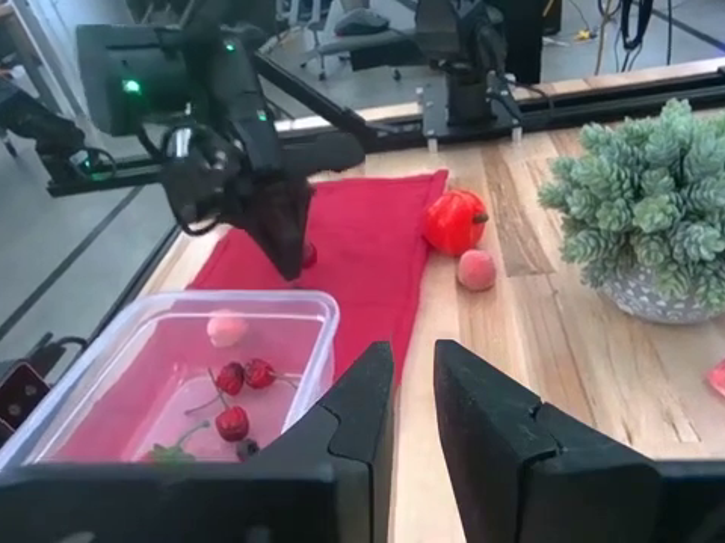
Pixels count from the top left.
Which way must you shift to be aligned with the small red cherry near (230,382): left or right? For the small red cherry near (230,382), it's left.
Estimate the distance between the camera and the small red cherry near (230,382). Roughly 0.360 metres.
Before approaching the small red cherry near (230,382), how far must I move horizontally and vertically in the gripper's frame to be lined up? Shift 0.111 metres left and 0.146 metres down.
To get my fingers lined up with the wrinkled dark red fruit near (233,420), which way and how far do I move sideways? Should be 0.099 metres left.
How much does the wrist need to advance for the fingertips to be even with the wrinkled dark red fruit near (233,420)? 0.174 metres from the fingertips.
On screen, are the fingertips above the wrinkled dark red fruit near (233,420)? Yes.
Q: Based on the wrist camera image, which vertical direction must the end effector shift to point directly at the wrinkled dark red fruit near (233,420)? I'd say down.
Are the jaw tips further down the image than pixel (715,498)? No.
